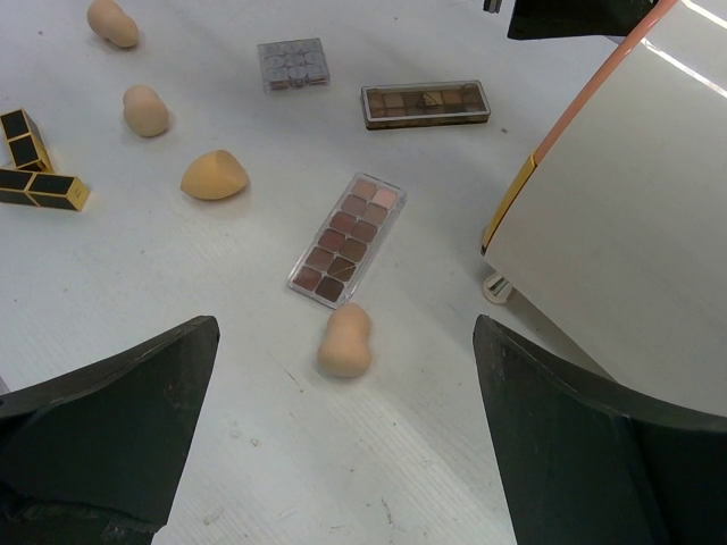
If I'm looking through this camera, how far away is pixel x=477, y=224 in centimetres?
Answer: 40.3 cm
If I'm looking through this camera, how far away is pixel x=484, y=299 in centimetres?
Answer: 37.0 cm
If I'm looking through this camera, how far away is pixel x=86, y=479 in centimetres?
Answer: 8.1 cm
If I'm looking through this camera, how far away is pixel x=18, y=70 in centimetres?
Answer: 47.2 cm
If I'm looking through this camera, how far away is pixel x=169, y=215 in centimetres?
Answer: 39.6 cm
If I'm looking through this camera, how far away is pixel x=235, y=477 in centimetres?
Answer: 30.3 cm
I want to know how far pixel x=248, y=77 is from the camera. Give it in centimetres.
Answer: 47.8 cm
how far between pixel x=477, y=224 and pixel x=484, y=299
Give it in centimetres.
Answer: 7.4 cm
